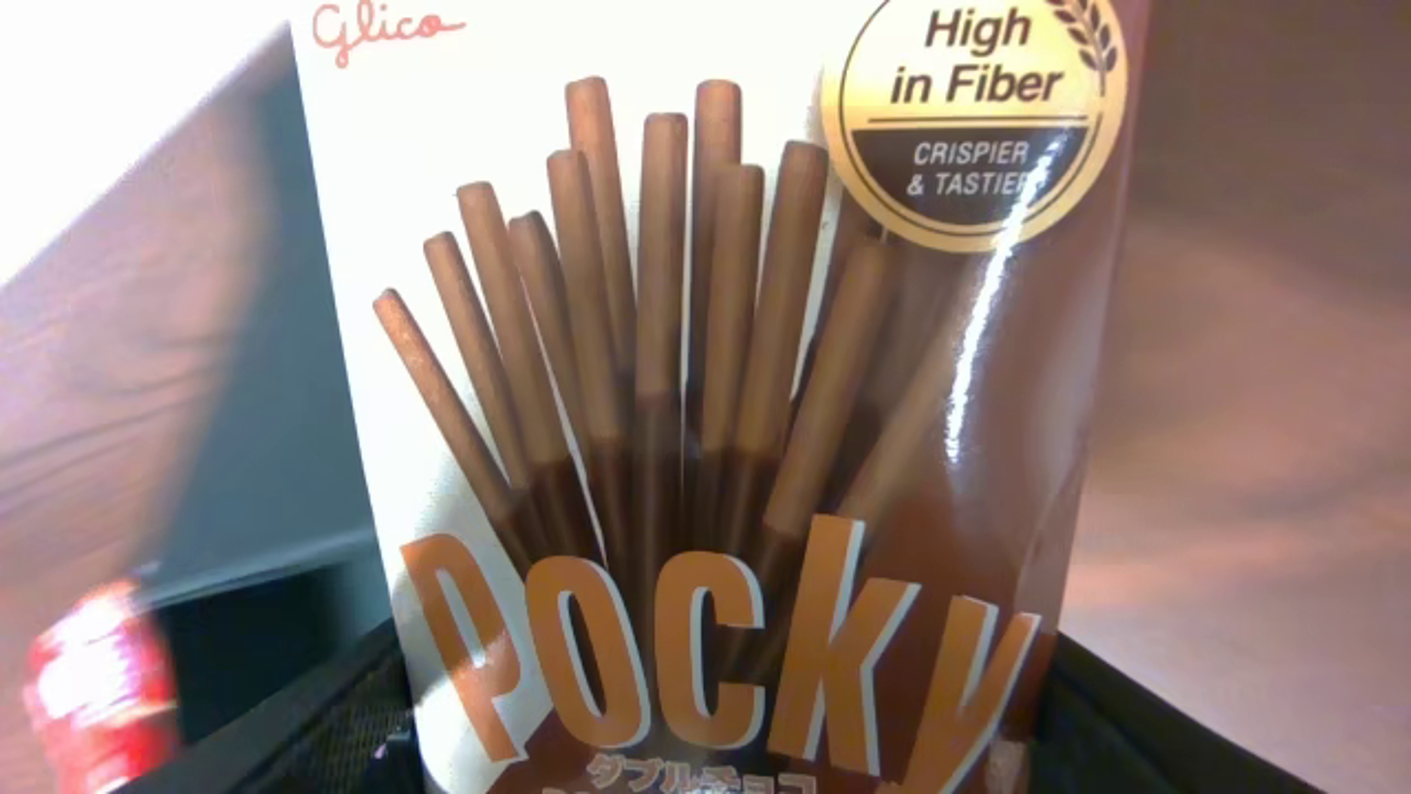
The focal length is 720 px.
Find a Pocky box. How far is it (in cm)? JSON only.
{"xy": [722, 228], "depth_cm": 6.6}
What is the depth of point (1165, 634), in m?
0.182
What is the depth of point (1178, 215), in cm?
17.9
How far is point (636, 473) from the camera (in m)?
0.071
